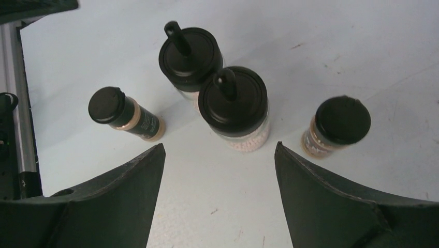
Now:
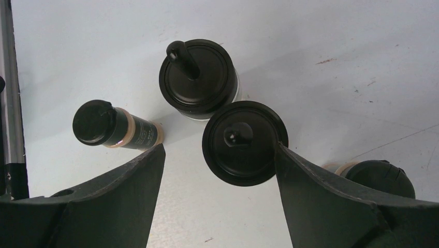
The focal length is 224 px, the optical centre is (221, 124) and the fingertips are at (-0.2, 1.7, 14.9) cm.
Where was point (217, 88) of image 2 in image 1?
[206, 62]
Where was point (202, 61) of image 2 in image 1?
[192, 42]
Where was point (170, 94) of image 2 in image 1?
[168, 72]
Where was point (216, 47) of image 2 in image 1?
[203, 31]
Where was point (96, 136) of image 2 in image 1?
[107, 114]
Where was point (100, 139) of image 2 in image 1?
[110, 118]
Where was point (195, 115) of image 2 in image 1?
[189, 87]
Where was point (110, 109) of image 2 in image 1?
[119, 92]
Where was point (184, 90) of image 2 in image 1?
[179, 66]
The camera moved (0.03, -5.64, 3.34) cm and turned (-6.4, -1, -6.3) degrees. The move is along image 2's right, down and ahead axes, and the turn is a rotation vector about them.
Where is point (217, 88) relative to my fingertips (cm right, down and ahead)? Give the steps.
Same point in image 1: (206, 62)
Lens distortion: small
With the camera's turn undone = (206, 62) rotated by (6.4, 1, 6.3) degrees = (218, 33)
Parallax in y = 33 - 88 = -55 px
Pixels from centre = 33 - 124 = -91 px
Depth = (focal length · move down - pixels from centre · move ahead) / parallax = (224 · (-5.64) - (-91) · 3.34) / (-55) = (-1263.36 - (-303.94)) / (-55) = -959.42 / (-55) = 17.4 cm
Right of the camera = (x - centre x) · depth / focal length = (217 - 221) · 17.4 / 224 = -0.3 cm
Down from the camera = (y - centre y) · depth / focal length = (88 - 124) · 17.4 / 224 = -2.8 cm
From the fingertips = (right, down, depth) - fingertips = (-0.3, -2.8, 17.4) - (-0.2, 1.7, 14.9) = (-0.1, -4.5, 2.5) cm
Would the fingertips close on that exact spot? no
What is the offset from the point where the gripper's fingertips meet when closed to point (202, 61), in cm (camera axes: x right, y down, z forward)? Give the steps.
Same point in image 1: (192, 42)
Lens distortion: small
With the camera's turn undone = (192, 42) rotated by (6.4, 1, 6.3) degrees = (206, 10)
Parallax in y = 10 - 61 = -51 px
Pixels from centre = 10 - 124 = -114 px
Depth = (focal length · move down - pixels from centre · move ahead) / parallax = (224 · (-5.64) - (-114) · 3.34) / (-51) = (-1263.36 - (-380.76)) / (-51) = -882.6 / (-51) = 17.3 cm
Right of the camera = (x - centre x) · depth / focal length = (202 - 221) · 17.3 / 224 = -1.5 cm
Down from the camera = (y - centre y) · depth / focal length = (61 - 124) · 17.3 / 224 = -4.9 cm
From the fingertips = (right, down, depth) - fingertips = (-1.5, -4.9, 17.3) - (-0.2, 1.7, 14.9) = (-1.3, -6.6, 2.4) cm
Would the fingertips close on that exact spot? no
